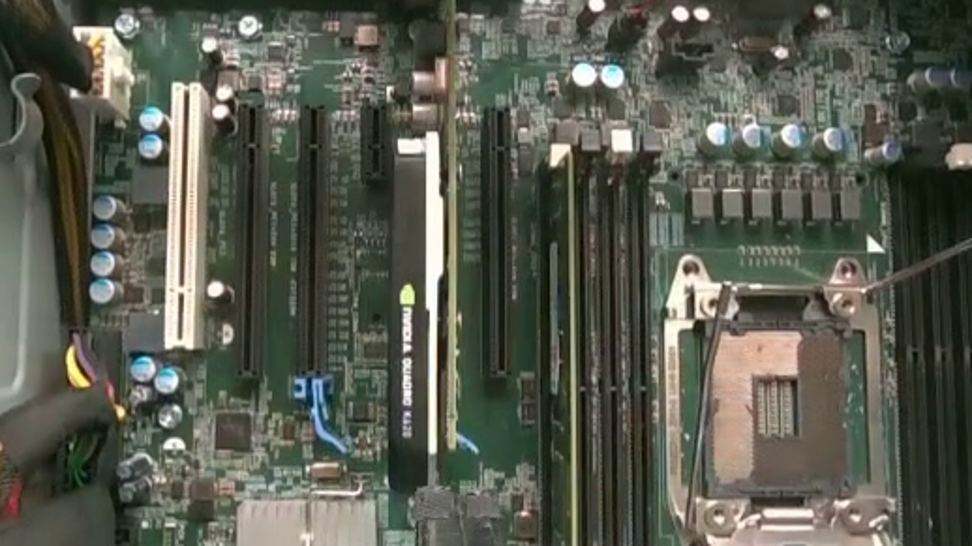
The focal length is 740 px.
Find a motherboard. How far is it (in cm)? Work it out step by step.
Location: (674, 361)
Opposite edges: (125, 354), (901, 344)
Size in pixels = √((901 − 125)² + (354 − 344)²) = 776 px
True size ≈ 26.3 cm
Depth = focal length × true size / size in pixels = 740 × 26.3 / 776 = 25.1 cm
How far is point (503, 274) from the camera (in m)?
0.247
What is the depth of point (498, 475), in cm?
24.5
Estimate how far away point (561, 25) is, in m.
0.258
